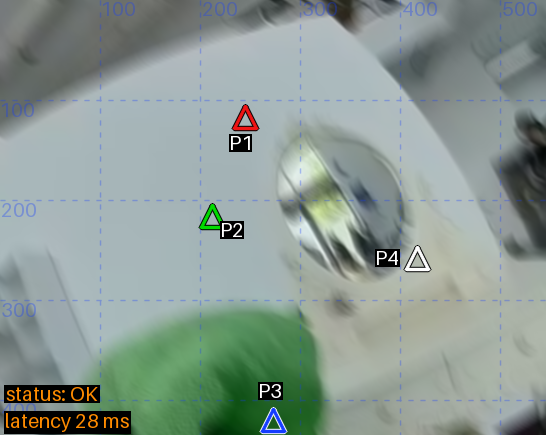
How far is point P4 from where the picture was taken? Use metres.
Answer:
1.1 meters
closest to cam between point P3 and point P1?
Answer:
Point P3
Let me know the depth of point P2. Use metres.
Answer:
1.3 meters
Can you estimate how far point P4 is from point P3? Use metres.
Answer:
1.1 meters
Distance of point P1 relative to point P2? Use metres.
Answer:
0.5 meters
